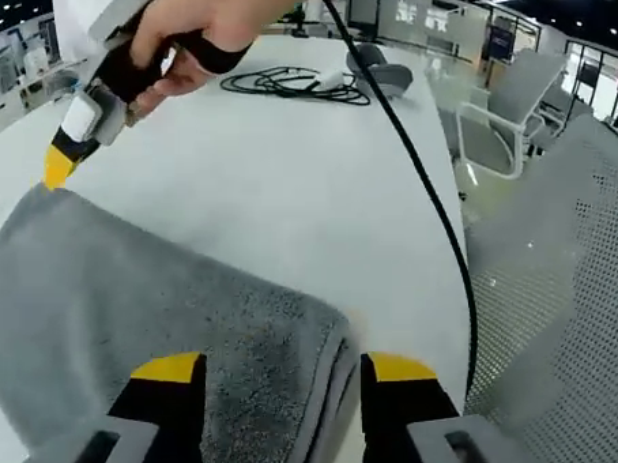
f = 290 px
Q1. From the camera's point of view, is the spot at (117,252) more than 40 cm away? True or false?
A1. False.

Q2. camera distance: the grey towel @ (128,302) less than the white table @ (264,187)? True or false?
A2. True.

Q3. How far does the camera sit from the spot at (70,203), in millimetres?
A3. Roughly 217 mm.

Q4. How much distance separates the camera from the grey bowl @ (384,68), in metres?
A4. Roughly 0.478 m.

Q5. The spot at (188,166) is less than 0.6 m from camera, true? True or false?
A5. True.

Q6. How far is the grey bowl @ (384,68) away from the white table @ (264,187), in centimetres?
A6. Roughly 38.2 cm.

